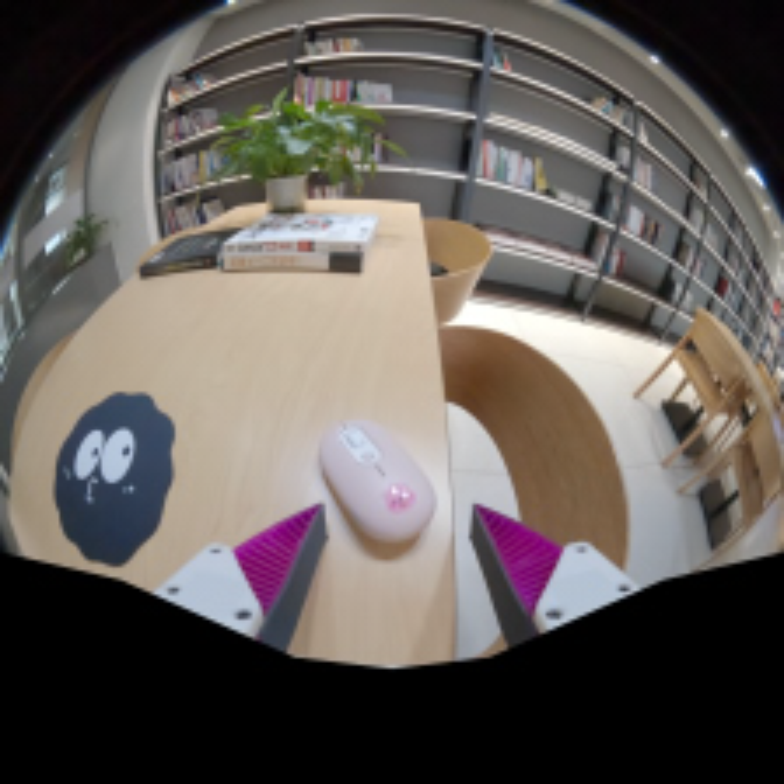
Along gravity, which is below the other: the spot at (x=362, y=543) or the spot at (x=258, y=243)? spot at (x=362, y=543)
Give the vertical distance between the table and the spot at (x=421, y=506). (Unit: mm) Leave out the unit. 32
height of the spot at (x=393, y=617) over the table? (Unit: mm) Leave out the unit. 0
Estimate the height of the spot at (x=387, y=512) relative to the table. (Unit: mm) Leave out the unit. 35
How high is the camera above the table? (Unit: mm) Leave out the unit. 212
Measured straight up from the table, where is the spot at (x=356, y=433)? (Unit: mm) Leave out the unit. 28
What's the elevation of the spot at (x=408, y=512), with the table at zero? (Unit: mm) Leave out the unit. 34
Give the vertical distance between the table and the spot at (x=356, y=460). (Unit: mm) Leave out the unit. 32
